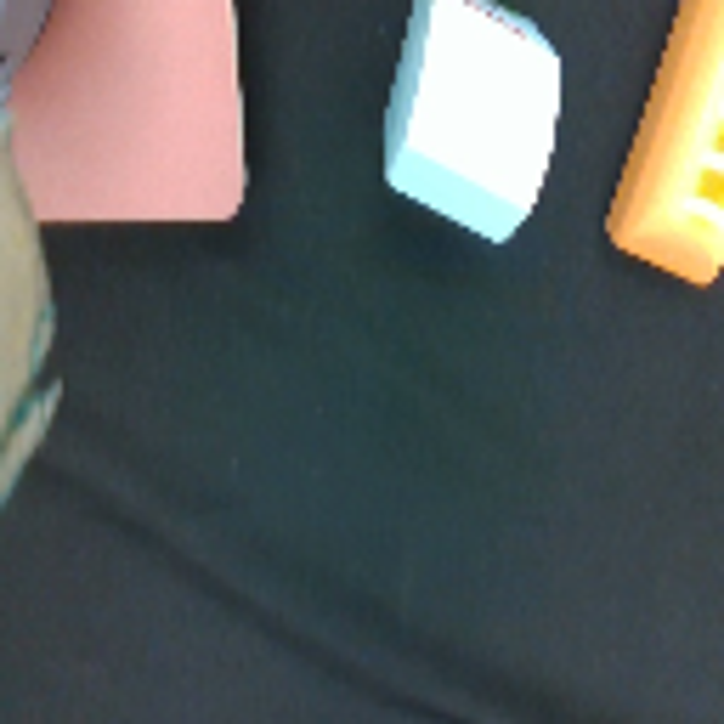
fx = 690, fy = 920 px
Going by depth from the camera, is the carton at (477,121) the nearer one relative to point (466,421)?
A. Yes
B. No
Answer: A. Yes
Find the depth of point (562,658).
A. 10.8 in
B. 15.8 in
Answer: B. 15.8 in
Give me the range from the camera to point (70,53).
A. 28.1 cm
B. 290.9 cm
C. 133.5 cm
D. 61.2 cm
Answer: A. 28.1 cm
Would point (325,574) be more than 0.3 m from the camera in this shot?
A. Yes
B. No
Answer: A. Yes
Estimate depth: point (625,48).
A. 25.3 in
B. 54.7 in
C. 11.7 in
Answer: C. 11.7 in
